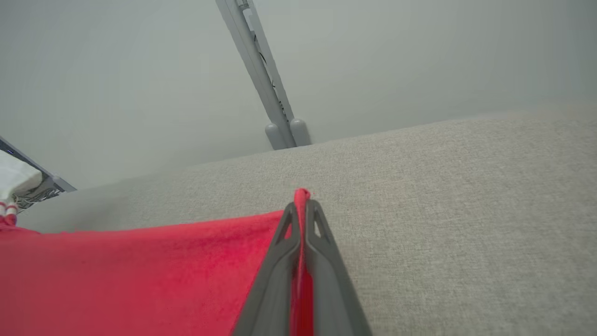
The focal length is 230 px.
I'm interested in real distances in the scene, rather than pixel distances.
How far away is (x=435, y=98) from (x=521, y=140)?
0.36 meters

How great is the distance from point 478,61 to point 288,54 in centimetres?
36.9

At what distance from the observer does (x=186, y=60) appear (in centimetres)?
50.9

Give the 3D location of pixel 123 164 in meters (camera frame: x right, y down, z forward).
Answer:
(-0.617, -0.076, 0.801)

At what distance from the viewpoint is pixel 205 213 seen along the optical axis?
228mm

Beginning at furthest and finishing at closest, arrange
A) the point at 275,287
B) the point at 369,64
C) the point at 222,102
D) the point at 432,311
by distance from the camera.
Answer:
the point at 222,102 → the point at 369,64 → the point at 432,311 → the point at 275,287

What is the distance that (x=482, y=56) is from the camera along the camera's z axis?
41.6 centimetres

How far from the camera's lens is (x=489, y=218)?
146 mm

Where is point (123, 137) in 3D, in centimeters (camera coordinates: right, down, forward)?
(-54.8, -15.0, 70.9)

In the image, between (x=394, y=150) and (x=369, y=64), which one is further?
(x=369, y=64)

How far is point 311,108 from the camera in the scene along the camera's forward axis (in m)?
0.55

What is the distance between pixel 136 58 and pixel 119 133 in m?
0.28

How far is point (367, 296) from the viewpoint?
132mm

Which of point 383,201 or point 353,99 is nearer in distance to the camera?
point 383,201

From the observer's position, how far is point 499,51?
1.330 feet

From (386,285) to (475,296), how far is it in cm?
4.5

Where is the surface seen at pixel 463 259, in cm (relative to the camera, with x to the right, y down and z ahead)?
(9.8, 4.4, 13.3)

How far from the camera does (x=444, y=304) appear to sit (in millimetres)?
120

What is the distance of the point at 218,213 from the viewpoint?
0.22 metres

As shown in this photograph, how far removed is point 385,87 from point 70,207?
2.027ft

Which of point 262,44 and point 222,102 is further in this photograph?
point 222,102

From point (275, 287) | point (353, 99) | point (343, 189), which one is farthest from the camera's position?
point (353, 99)

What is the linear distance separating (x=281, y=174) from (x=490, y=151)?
0.19m
